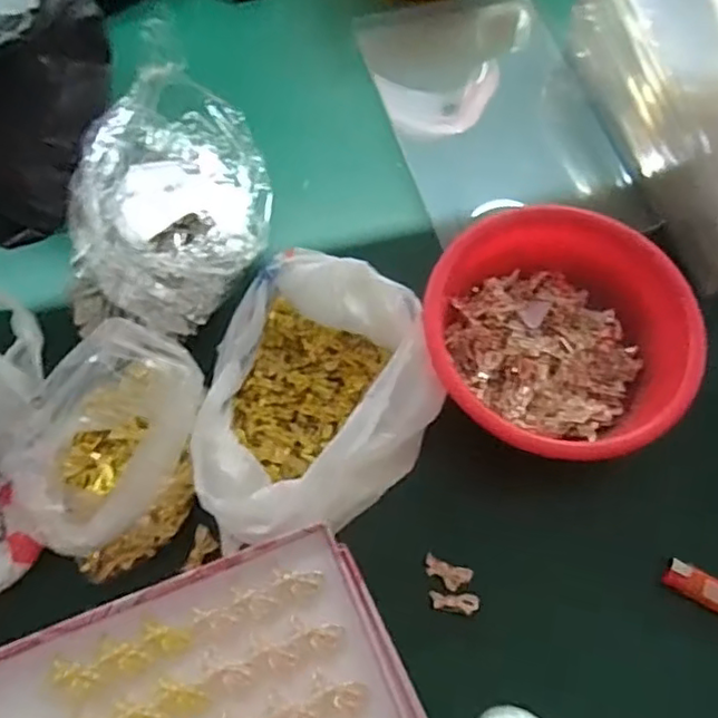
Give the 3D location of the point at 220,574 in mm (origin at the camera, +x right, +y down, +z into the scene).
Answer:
(-84, 130, 417)

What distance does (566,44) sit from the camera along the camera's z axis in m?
0.66

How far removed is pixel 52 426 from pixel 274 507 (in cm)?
14.6

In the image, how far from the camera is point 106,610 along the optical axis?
400 millimetres

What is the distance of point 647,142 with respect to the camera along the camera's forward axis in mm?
604

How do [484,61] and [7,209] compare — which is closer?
[7,209]

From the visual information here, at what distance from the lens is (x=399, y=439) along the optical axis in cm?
47.6

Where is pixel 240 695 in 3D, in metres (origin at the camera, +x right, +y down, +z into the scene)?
(-0.067, 0.189, 0.389)

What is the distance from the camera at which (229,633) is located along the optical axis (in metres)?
0.40

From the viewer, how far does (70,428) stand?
1.422 feet

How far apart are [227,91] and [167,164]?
0.632 ft

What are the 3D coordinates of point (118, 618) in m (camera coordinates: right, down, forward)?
(-0.139, 0.150, 0.400)

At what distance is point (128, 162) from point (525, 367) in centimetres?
34.1

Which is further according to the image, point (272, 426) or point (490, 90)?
point (490, 90)

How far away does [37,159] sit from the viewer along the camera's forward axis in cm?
53.6

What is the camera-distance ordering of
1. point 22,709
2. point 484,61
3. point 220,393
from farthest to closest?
1. point 484,61
2. point 220,393
3. point 22,709

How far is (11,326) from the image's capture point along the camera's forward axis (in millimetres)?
506

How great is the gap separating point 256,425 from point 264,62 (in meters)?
0.42

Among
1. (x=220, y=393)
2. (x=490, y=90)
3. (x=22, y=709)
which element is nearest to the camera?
(x=22, y=709)

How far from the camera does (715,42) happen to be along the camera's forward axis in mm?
827

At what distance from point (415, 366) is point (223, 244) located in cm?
20.4

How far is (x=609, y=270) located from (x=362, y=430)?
0.23 meters

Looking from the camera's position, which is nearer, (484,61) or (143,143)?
(143,143)
